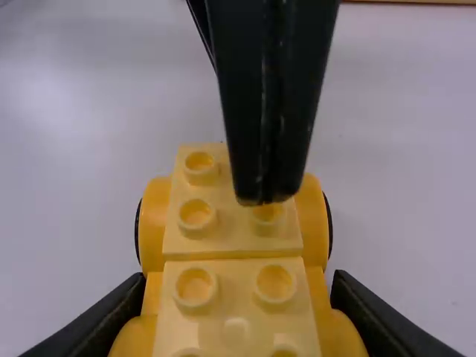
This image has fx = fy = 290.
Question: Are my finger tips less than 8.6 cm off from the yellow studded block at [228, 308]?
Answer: Yep

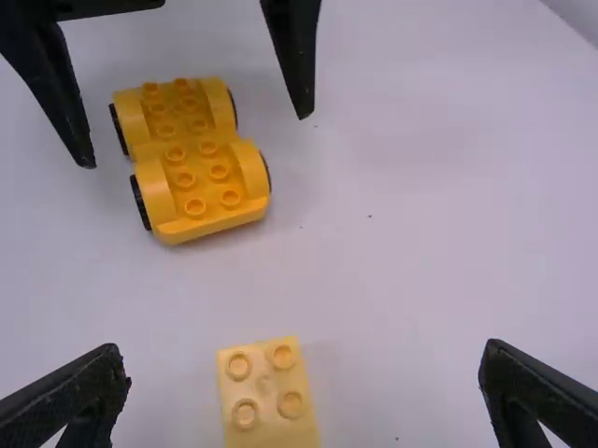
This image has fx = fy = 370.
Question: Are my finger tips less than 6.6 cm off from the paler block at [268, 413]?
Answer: Yep

